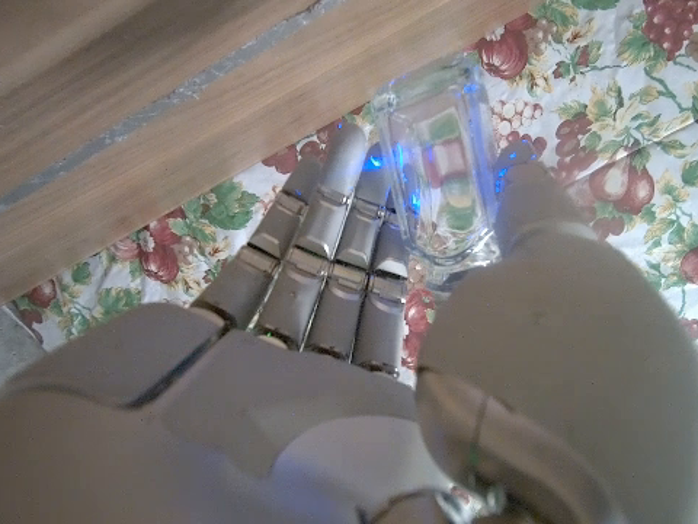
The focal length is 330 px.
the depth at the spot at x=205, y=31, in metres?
Depth: 0.185 metres.
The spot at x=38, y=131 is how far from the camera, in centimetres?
Approximately 20.0 centimetres.
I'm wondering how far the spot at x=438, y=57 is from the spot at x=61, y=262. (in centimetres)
approx 57.3 centimetres
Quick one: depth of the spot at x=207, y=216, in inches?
Depth: 20.3 inches.
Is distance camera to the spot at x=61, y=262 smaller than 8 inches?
No
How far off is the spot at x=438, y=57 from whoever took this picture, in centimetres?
Looks like 42.5 centimetres.
